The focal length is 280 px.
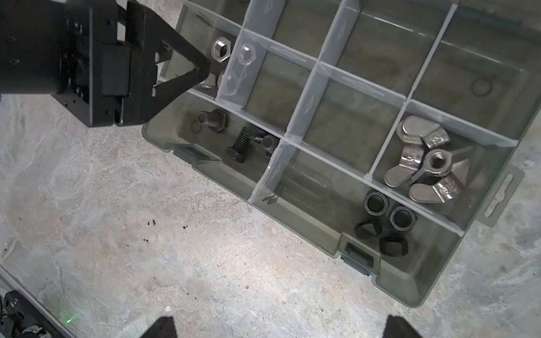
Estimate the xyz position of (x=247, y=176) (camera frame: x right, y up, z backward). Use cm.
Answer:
(-2.5, -0.9, -31.0)

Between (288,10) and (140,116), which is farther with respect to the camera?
(288,10)

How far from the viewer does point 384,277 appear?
23.2 centimetres

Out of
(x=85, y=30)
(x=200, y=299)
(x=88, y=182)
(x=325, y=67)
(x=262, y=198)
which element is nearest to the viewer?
(x=85, y=30)

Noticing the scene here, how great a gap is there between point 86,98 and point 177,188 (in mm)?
192

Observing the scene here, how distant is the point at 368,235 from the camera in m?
0.25

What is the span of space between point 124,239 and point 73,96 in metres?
0.26

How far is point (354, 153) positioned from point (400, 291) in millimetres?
117

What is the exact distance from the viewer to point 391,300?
26.2cm

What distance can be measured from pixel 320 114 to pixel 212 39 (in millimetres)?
148

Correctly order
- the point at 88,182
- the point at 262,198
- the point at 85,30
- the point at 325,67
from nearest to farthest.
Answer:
the point at 85,30
the point at 325,67
the point at 262,198
the point at 88,182

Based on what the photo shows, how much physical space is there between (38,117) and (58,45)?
35.6 centimetres

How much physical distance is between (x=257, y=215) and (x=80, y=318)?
323 millimetres

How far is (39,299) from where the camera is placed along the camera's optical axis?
0.45 metres

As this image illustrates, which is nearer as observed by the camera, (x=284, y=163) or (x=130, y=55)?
(x=130, y=55)

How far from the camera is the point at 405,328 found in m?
0.08

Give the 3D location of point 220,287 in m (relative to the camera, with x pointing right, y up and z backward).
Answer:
(-0.057, -0.130, -0.328)

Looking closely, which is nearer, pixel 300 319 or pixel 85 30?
pixel 85 30

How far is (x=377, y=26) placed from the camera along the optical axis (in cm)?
25.3

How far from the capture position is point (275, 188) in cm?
29.7

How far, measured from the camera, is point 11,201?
18.16 inches

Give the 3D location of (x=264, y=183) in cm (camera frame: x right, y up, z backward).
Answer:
(-0.5, -1.3, -25.5)

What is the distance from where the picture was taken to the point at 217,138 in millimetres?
321
